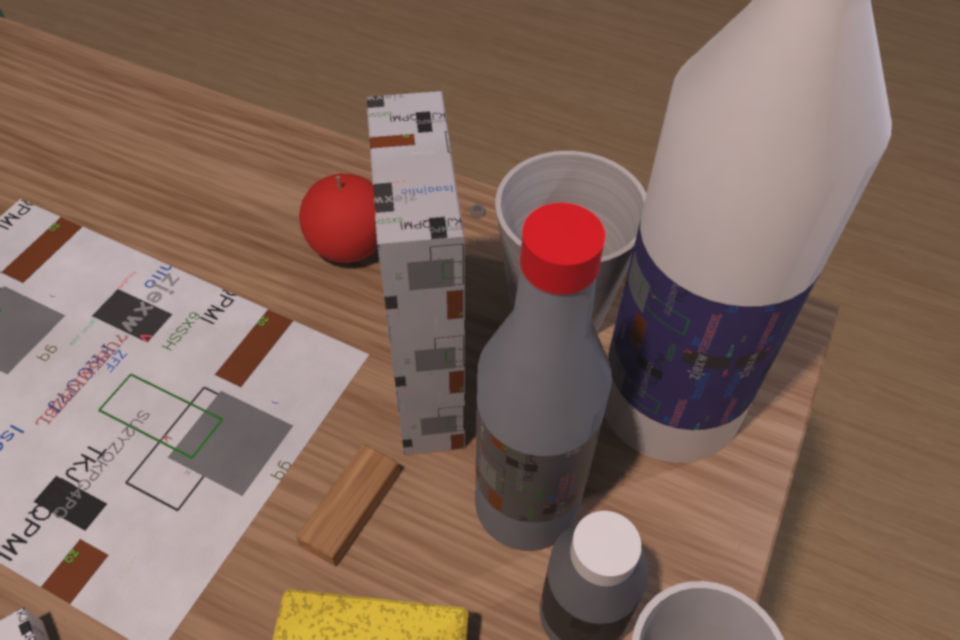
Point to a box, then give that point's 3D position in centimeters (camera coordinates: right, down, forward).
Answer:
(420, 265), at (-2.6, -2.4, 37.4)

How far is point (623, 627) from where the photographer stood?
423mm

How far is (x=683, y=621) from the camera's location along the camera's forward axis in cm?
41.0

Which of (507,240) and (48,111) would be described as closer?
(507,240)

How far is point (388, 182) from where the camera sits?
0.379m

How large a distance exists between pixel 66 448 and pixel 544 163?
1.092ft

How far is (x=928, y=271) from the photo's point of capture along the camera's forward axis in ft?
5.919

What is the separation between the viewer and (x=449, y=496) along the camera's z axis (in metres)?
0.499

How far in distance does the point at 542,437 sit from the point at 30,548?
304mm

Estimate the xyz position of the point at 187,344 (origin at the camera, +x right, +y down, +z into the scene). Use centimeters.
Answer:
(-18.9, 1.6, 55.8)

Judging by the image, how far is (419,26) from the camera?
2.274m

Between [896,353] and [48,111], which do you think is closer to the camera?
[48,111]

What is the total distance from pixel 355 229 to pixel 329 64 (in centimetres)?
174.4

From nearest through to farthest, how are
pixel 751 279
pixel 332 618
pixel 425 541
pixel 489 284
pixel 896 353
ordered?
pixel 751 279 < pixel 332 618 < pixel 425 541 < pixel 489 284 < pixel 896 353

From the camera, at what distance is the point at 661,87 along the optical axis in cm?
214.1

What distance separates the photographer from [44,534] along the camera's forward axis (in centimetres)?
48.2

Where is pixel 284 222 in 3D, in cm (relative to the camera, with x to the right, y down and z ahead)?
(-14.1, -7.0, 62.2)

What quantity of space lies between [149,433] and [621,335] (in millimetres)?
287
